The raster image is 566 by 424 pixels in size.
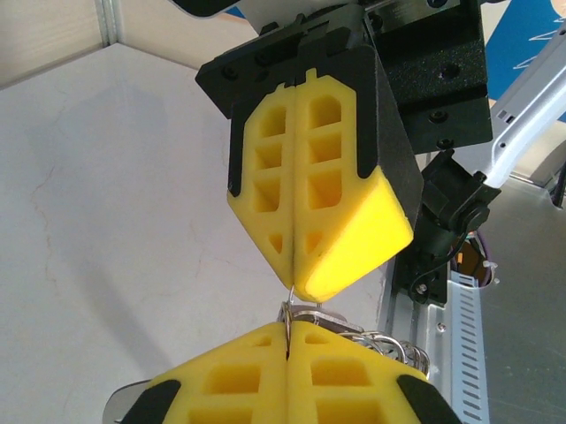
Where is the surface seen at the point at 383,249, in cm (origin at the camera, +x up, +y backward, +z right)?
(-1.1, -10.1, 2.9)

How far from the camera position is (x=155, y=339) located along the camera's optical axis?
34.9 cm

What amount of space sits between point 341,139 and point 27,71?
82.1cm

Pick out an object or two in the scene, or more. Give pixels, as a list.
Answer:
- keyring (288, 321)
- silvery keys (393, 347)

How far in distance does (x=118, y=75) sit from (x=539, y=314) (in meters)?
0.83

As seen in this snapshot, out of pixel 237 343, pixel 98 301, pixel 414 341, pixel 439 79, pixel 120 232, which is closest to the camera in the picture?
pixel 237 343

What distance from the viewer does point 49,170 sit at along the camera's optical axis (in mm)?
490

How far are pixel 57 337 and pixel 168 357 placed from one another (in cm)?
10.9

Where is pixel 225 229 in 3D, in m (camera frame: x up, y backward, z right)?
(-0.024, -0.468, -0.079)

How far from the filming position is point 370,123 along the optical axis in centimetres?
9.0

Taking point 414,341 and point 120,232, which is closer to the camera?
point 414,341

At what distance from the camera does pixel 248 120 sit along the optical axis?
0.12m

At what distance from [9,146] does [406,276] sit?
59.7cm

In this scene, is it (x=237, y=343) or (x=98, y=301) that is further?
(x=98, y=301)

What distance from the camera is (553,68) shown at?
0.34m

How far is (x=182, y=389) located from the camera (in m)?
0.06

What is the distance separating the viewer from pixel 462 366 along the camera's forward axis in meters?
0.39

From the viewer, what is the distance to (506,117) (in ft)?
1.21
